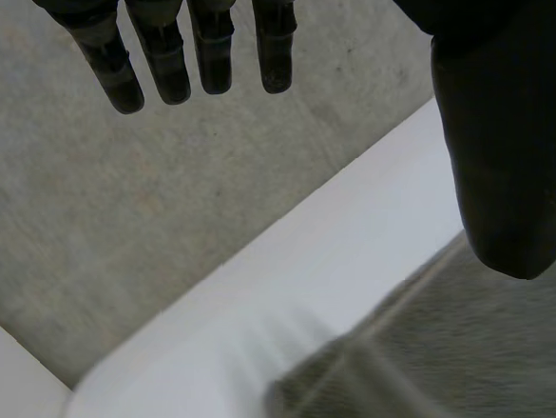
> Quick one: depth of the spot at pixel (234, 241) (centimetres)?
Roughly 63.8 cm
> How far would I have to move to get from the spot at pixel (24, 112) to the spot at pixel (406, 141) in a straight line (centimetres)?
Roughly 58.8 cm
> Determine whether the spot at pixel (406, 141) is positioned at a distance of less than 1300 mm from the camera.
Yes
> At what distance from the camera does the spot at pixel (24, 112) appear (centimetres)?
Roughly 51.7 cm
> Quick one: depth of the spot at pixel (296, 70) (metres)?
Roughly 0.642 m
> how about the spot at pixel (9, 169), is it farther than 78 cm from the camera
No
